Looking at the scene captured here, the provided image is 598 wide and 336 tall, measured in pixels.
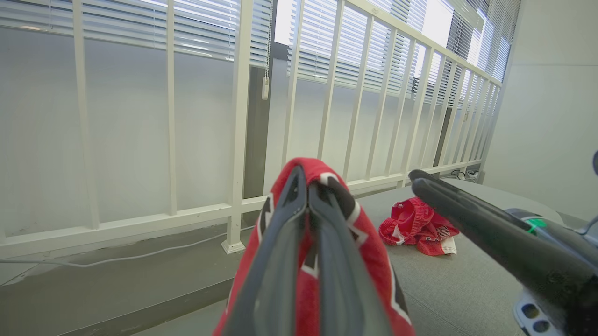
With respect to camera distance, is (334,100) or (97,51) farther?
(334,100)

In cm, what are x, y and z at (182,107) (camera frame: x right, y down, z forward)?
(-43.7, -20.2, 85.2)

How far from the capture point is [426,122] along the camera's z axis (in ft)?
5.283

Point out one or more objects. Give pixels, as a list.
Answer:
- red cloth (378, 261)

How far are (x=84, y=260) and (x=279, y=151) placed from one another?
815 millimetres

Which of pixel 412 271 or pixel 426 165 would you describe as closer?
pixel 412 271

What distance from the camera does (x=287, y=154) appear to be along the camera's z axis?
0.890 meters

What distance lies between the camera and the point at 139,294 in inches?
24.30

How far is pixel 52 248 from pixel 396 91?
1575 millimetres

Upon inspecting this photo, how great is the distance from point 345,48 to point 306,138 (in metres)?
0.458

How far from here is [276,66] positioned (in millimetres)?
949

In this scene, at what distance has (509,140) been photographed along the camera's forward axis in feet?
7.063

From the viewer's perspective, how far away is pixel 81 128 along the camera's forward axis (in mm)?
520

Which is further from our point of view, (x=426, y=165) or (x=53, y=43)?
(x=426, y=165)

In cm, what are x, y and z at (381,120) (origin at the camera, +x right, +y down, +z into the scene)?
(44.4, -21.7, 123.1)

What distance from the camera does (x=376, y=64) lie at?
1189 mm

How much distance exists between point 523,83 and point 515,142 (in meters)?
0.550

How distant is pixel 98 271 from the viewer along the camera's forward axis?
2.207 feet
